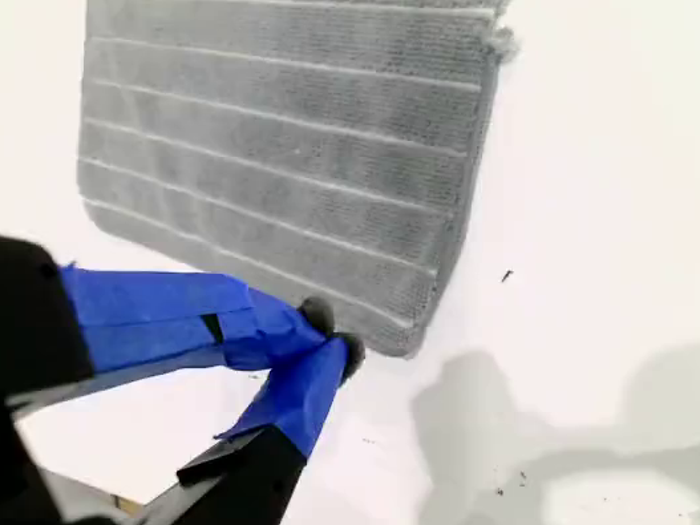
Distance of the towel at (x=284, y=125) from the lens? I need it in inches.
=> 11.2 inches
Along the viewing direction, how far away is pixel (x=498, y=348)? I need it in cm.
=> 24.3 centimeters
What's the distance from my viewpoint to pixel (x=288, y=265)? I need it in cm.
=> 29.7 centimeters
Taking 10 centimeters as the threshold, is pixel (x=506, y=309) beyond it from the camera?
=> Yes
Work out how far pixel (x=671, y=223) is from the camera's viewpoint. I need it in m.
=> 0.197 meters
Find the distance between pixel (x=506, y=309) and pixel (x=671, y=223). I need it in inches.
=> 2.7 inches
